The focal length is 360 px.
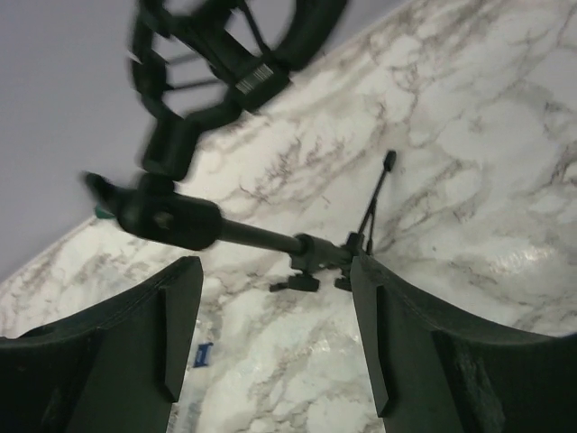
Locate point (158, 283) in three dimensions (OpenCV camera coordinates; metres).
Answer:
(-0.040, 0.020, 0.107)

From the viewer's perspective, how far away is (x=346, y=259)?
11.23 inches

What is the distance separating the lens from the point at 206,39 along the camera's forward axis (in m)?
0.12

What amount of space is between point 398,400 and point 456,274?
263 mm

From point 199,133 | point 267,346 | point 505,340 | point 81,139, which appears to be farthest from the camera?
point 81,139

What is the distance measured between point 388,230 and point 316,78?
0.674 feet

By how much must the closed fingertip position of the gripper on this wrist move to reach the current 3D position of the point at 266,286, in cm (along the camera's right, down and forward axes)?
(-2.2, 5.9, 26.3)

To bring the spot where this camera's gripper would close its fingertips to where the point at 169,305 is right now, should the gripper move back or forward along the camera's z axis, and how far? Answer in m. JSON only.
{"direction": "back", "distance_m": 0.042}

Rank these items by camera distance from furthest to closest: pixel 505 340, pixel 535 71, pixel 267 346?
pixel 267 346 → pixel 535 71 → pixel 505 340

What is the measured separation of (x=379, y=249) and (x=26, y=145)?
41.9cm

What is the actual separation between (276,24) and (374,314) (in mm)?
352

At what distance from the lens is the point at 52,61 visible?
1.080 ft

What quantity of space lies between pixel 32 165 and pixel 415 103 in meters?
0.47

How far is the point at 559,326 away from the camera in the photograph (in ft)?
0.92

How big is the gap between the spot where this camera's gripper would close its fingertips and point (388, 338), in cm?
6.3

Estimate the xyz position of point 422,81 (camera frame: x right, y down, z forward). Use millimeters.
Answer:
(137, -142, 366)

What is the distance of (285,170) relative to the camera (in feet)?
1.40

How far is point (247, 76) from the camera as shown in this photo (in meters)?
0.12

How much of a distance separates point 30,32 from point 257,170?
25.2 cm

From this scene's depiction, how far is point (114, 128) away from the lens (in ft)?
1.41

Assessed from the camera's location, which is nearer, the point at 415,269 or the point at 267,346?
the point at 415,269

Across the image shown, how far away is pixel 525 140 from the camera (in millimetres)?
313

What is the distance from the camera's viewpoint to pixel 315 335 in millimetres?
374

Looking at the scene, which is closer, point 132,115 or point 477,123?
point 477,123

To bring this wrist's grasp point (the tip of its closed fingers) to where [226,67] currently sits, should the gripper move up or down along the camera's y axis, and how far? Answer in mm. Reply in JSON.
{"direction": "up", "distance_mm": 71}

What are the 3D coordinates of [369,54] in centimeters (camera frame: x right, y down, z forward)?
(8.9, -18.6, 40.0)
